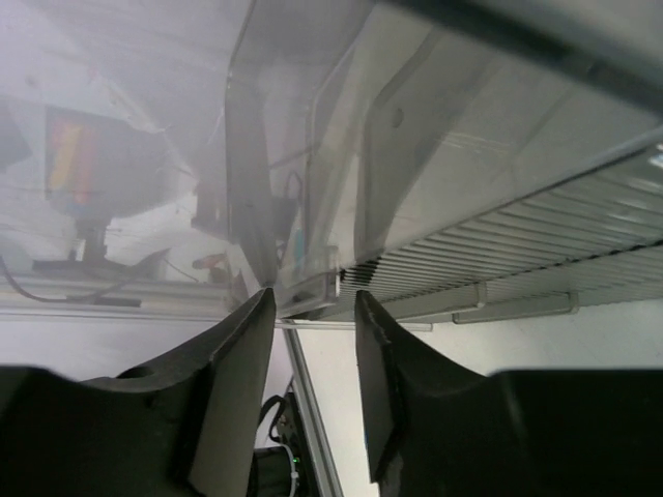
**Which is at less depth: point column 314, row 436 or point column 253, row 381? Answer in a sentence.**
That's point column 253, row 381.

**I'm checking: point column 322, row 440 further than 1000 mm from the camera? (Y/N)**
N.

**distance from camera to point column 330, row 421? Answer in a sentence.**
Point column 330, row 421 sits about 464 mm away.

